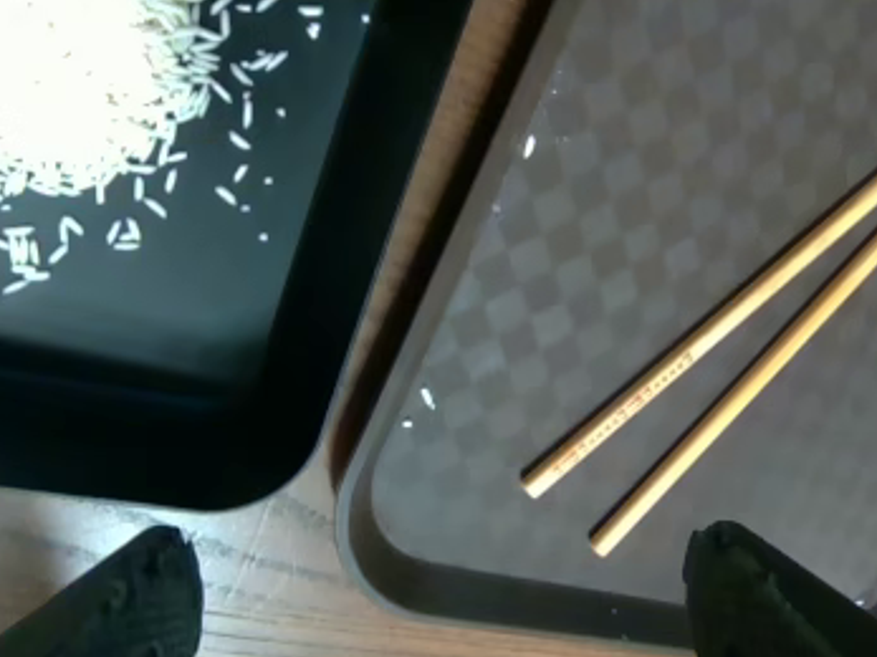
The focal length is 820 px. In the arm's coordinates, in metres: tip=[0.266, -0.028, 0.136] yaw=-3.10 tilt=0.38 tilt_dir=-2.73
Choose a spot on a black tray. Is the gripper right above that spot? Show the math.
Black tray: at (140, 392)
Going straight down, the gripper lands at: (248, 237)
Gap right in the picture: about -0.032 m
Gap up in the picture: about -0.043 m
Picture right, in the arm's axes = (cos(yaw), sin(yaw)) = (cos(-3.10), sin(-3.10)) = (-0.999, -0.042)
Picture up, in the arm's axes = (-sin(yaw), cos(yaw)) = (0.042, -0.999)
Move = gap right * picture right + gap up * picture up = -0.032 * (-0.999, -0.042) + (-0.043) * (0.042, -0.999) = (0.030, 0.044) m
Goal = tip + move = (0.266, -0.028) + (0.030, 0.044) = (0.296, 0.016) m
Distance to move = sqrt(0.030^2 + 0.044^2) = 0.053 m
Lined up (within 0.02 m)? 0.053 >= 0.02, so no
